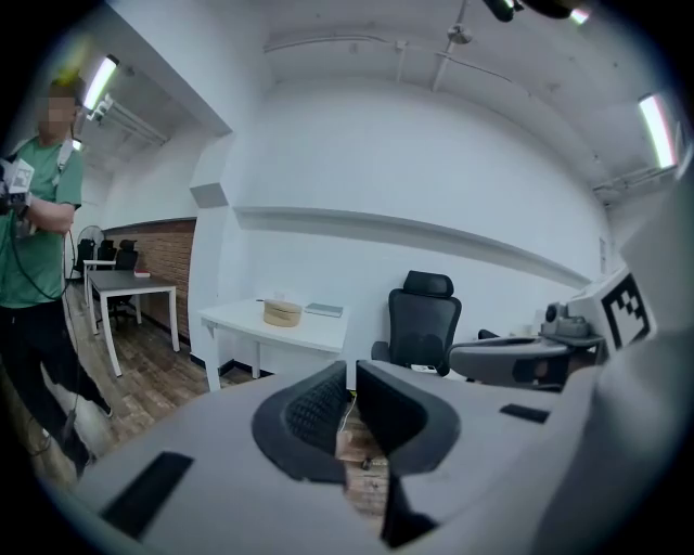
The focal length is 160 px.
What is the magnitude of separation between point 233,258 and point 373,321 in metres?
1.256

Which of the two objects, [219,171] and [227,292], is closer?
[219,171]

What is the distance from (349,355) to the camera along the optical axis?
1213mm

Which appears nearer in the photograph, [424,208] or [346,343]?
[424,208]

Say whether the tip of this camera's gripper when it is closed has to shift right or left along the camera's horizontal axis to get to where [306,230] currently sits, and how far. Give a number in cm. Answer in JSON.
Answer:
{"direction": "left", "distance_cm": 33.0}

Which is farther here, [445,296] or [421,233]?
[421,233]

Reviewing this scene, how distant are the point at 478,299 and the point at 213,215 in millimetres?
2302

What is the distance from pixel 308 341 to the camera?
630mm

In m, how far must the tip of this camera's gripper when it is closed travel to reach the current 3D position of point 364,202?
1.072

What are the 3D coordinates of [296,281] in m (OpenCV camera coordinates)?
(-0.398, 0.032, 1.229)

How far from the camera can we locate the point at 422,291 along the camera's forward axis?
1038 mm

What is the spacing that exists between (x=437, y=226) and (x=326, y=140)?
104.5 centimetres

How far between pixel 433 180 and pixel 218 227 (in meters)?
1.668

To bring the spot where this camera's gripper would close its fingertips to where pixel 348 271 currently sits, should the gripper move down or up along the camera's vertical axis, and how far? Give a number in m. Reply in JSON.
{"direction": "up", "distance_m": 0.095}

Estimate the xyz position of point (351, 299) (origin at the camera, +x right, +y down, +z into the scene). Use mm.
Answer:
(27, 167, 1201)

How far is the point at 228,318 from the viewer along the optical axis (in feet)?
2.315

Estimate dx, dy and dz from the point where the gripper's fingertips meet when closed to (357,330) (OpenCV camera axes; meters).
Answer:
(0.061, 0.348, 1.094)

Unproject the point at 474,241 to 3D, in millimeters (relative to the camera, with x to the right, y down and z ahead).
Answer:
(1016, -291, 1112)

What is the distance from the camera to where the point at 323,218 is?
1.201 metres

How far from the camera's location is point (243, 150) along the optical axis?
1027 mm

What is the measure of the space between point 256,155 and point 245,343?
64.29 inches

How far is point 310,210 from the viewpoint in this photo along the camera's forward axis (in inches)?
43.41

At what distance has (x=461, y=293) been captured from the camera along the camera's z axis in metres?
1.139

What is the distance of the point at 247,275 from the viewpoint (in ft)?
4.129

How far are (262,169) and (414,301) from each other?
1.511m
